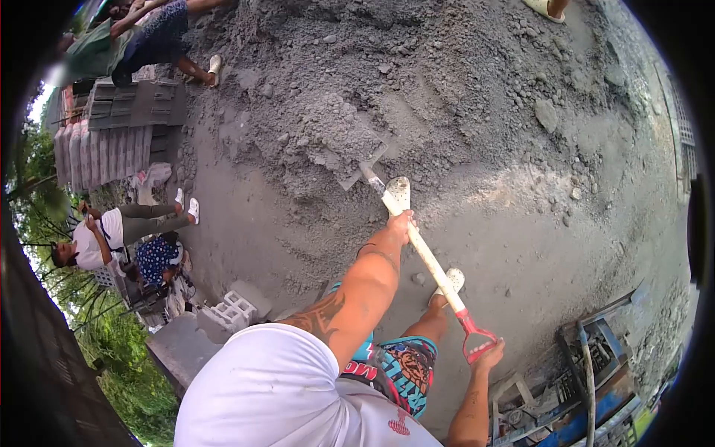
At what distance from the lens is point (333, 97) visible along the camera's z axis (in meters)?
0.703

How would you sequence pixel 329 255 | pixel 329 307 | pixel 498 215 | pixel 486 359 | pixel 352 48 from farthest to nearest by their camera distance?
pixel 329 255
pixel 498 215
pixel 352 48
pixel 486 359
pixel 329 307

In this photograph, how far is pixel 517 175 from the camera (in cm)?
93.3

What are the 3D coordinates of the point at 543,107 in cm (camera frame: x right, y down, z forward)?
(81.7, -53.7, 62.8)

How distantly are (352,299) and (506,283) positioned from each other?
1.216 metres

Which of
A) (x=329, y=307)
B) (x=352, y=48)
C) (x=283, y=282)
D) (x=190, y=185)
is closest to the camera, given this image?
(x=329, y=307)

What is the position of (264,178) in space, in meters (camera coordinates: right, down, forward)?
(-0.597, -0.350, 1.419)

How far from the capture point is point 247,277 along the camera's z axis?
184.0cm

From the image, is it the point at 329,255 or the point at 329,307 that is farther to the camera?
the point at 329,255

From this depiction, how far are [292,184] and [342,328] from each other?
3.306ft

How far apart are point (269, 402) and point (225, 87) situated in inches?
70.84

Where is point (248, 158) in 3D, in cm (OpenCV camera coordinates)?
(-72.9, -50.0, 140.2)

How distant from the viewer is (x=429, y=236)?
1184 millimetres

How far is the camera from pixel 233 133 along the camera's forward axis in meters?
1.318

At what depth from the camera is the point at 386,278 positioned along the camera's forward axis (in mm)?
402

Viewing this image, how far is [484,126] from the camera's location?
775mm

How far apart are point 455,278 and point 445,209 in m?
0.372

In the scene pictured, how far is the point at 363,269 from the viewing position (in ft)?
1.302

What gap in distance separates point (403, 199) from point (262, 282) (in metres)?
1.340

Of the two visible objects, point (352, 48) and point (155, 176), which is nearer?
point (352, 48)

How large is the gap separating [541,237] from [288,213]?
1.516 meters

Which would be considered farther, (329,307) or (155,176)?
(155,176)

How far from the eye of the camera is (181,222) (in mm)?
1617
